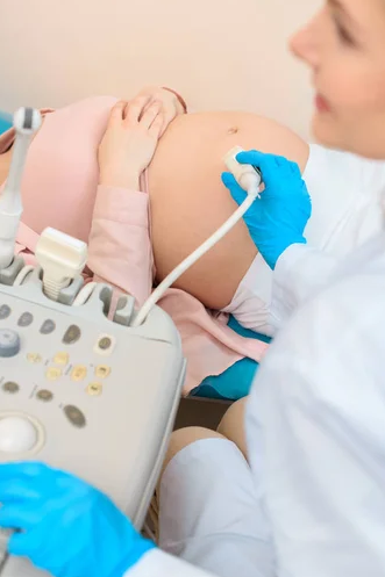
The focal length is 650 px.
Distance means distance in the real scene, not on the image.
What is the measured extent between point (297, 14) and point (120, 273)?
670 millimetres

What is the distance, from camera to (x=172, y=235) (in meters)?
1.11

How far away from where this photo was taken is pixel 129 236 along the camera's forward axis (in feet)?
3.39

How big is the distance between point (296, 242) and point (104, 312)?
40cm

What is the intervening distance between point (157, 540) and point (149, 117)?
71cm

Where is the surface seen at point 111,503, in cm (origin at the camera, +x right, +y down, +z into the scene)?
(-6, 17, 50)

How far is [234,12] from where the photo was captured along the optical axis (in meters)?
1.31

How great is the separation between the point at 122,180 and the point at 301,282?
41cm

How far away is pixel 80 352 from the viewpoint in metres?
0.59

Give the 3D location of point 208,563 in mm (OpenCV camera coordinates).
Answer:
(17, 280, 667)

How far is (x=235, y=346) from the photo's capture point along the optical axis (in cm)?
107

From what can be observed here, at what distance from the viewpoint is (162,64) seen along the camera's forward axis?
1398 mm

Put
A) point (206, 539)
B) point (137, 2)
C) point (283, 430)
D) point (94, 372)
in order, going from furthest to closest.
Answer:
point (137, 2)
point (206, 539)
point (94, 372)
point (283, 430)

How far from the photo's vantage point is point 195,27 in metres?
1.34

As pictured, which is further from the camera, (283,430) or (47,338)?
(47,338)

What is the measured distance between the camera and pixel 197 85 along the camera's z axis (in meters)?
1.41

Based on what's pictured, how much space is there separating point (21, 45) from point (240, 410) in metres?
0.98

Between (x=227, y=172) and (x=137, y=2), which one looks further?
(x=137, y=2)

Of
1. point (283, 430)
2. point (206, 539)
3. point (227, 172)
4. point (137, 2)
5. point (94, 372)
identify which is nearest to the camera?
point (283, 430)

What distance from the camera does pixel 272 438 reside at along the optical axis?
0.49m

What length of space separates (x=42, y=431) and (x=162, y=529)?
11.5 inches

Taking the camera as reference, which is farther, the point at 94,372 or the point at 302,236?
the point at 302,236

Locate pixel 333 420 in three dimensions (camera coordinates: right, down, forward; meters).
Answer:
(0.10, 0.09, 0.44)
